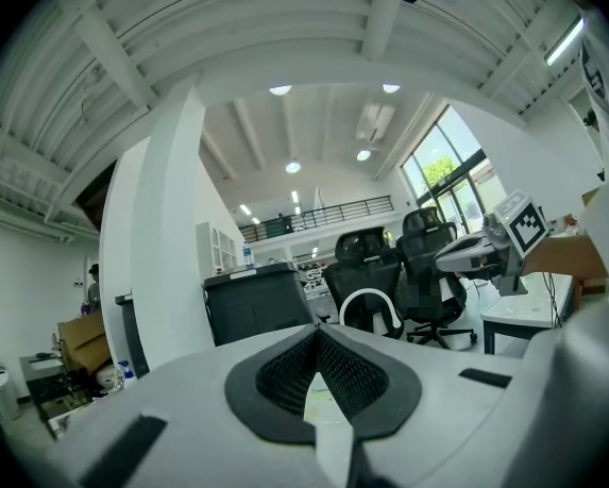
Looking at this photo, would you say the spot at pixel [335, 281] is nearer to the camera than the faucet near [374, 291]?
No.

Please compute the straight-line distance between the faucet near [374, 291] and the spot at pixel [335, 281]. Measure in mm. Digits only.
339

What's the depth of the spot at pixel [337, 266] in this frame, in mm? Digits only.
866

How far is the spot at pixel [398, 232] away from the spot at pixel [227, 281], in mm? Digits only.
6819

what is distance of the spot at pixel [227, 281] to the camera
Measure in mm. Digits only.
718

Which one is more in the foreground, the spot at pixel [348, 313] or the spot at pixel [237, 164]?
spot at pixel [348, 313]

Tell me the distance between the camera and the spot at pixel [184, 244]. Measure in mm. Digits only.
635

